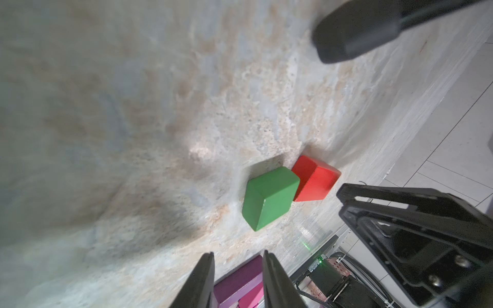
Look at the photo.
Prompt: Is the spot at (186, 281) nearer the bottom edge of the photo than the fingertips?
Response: Yes.

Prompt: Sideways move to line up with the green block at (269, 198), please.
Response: Right by 1.5 centimetres.

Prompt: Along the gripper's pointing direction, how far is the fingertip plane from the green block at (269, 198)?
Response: About 1.1 centimetres.

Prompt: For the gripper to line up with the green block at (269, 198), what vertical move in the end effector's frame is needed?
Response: Up by 3.0 centimetres.

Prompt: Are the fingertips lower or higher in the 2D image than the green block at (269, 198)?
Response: Lower.

